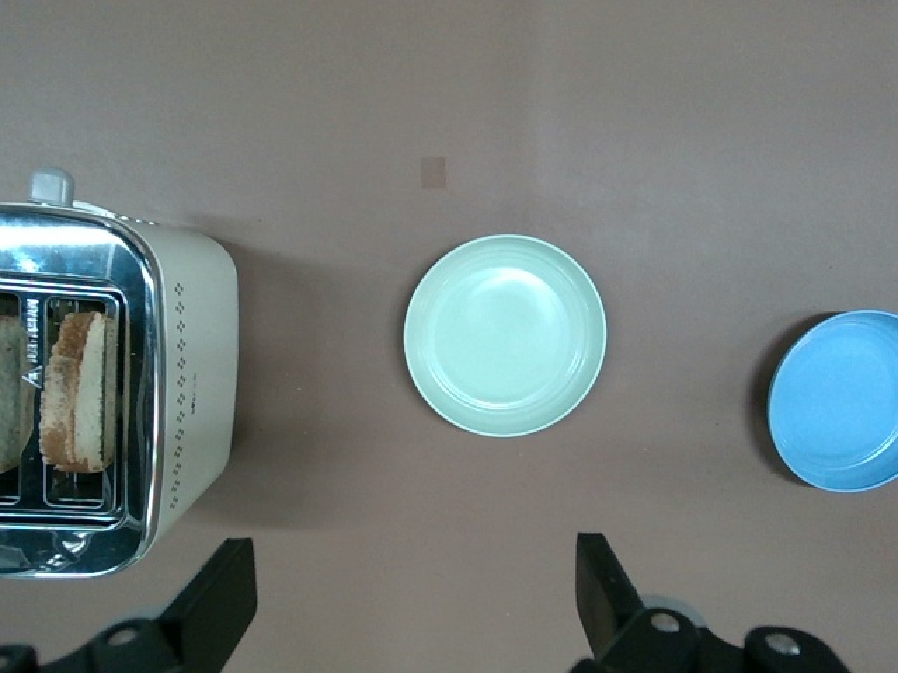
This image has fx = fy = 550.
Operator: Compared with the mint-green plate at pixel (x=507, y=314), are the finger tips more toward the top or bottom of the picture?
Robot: Bottom
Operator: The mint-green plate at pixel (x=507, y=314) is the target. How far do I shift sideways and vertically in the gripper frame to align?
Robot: 6.3 cm to the right and 5.6 cm up
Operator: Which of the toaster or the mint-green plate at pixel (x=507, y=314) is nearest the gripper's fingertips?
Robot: The toaster
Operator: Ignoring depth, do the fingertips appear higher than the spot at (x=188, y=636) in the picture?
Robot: Yes
